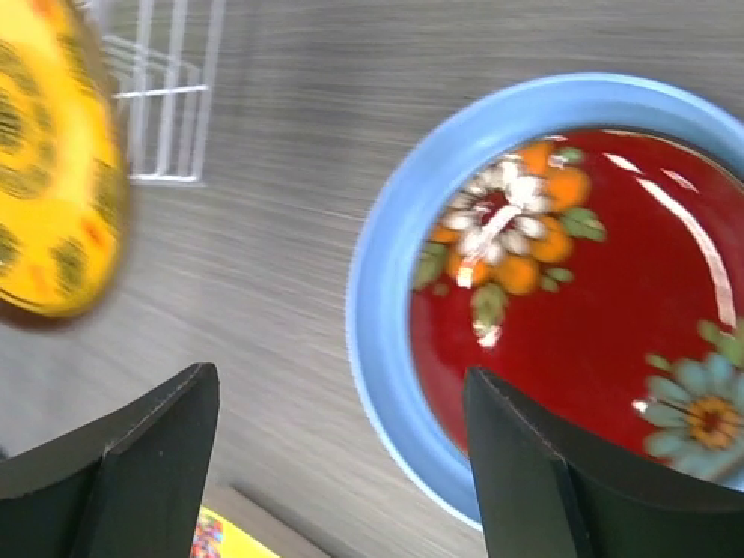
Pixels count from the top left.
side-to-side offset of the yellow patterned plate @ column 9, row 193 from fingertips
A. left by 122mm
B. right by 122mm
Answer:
A
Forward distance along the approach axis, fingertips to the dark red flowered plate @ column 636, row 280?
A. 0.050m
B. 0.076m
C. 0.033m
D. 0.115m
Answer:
B
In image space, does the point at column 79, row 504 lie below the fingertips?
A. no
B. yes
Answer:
B
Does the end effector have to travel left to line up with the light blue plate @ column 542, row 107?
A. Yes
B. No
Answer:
B
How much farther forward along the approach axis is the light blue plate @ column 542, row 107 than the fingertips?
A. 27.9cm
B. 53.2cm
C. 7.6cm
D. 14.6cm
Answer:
D
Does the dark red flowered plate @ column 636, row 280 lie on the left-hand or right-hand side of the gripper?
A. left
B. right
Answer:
B
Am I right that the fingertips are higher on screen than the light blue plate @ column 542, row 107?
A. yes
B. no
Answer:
B
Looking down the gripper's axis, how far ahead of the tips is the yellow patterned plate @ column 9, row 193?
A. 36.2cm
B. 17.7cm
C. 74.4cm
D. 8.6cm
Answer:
D
